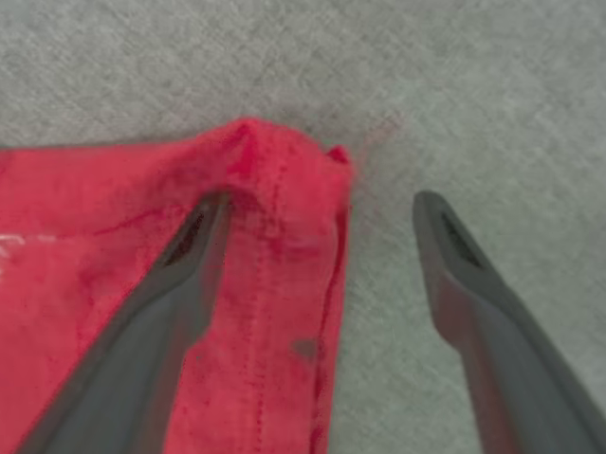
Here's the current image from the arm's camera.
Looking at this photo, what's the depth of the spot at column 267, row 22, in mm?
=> 94
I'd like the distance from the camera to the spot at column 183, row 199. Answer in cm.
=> 10.5
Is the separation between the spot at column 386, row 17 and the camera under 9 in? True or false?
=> true
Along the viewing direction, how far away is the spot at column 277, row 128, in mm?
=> 100
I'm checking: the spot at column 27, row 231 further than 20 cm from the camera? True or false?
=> false
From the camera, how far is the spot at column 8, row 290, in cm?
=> 11.2
